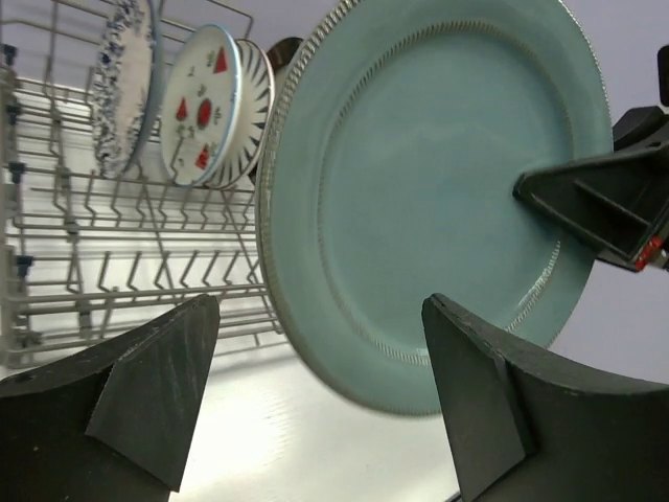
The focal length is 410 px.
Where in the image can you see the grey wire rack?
[125,261]

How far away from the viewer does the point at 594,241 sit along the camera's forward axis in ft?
0.771

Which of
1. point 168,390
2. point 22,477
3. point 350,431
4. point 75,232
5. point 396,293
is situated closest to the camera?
point 22,477

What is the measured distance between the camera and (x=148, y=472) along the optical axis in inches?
3.80

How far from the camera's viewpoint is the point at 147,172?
22.56 inches

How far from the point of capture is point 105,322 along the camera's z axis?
40.4 centimetres

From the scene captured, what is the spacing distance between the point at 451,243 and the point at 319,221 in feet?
0.266

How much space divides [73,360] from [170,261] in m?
0.450

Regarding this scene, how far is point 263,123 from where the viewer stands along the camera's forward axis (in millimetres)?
491

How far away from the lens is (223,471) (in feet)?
1.322

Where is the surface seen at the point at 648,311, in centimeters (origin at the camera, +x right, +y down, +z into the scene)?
(51.4, 9.0, 66.7)

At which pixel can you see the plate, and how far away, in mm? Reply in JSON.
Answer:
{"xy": [439, 188], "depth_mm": 207}

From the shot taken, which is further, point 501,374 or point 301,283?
point 301,283

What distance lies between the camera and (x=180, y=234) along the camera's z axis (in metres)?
0.539

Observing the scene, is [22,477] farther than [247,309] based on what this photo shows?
No

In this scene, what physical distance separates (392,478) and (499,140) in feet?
1.433

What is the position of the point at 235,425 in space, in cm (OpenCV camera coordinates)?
(-10.9, 18.1, 43.7)

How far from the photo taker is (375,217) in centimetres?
19.1

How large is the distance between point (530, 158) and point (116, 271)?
0.439m
